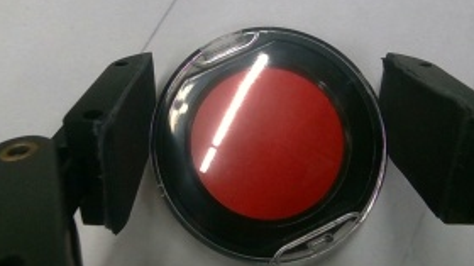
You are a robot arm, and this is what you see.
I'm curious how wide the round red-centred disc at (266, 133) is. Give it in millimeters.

37 mm.

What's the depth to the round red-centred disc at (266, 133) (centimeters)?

9 cm.

